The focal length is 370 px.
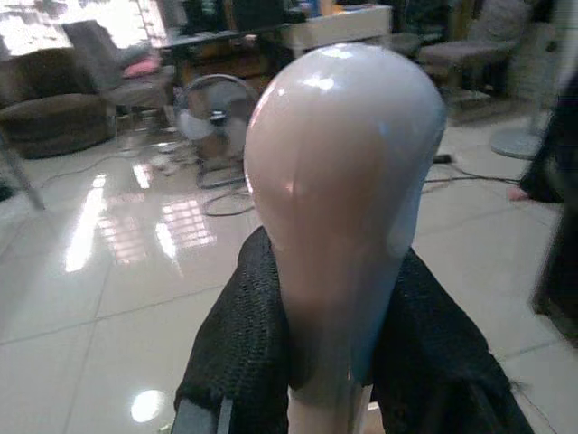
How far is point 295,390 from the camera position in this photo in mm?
77

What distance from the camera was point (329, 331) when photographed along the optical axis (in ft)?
0.20

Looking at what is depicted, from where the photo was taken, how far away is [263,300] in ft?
0.22

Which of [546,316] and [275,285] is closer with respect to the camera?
[275,285]

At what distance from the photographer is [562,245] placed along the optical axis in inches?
33.61

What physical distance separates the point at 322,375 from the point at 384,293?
2.2 centimetres

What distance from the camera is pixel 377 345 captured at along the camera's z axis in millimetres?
73

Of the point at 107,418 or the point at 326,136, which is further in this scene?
the point at 107,418

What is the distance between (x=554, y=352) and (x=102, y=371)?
112.2 centimetres

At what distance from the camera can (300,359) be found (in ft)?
0.22

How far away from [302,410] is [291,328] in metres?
0.03

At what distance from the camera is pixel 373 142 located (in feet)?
0.22

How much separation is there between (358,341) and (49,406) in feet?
3.68

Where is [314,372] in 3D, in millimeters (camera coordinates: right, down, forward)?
(4, 29, 70)

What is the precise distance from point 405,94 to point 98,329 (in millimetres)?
1230

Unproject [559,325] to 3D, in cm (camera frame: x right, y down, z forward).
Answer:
(65.4, 26.0, 90.3)

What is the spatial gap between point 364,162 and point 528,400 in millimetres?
959

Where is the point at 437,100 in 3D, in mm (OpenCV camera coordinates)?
(30, -24, 75)

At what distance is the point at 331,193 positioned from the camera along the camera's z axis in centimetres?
6.8

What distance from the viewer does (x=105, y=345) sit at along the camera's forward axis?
1.03 m

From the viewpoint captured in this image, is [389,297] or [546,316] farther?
[546,316]
